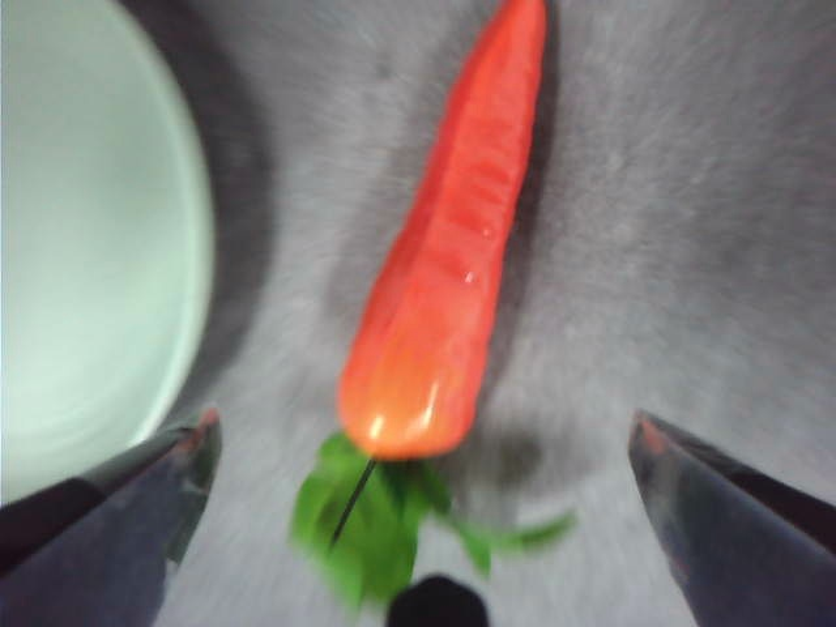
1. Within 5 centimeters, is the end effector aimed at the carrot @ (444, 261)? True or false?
True
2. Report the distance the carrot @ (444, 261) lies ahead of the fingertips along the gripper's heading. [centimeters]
4.6 centimeters.
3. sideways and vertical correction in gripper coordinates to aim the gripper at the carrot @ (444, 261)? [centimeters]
0.5 centimeters right, 2.5 centimeters up.
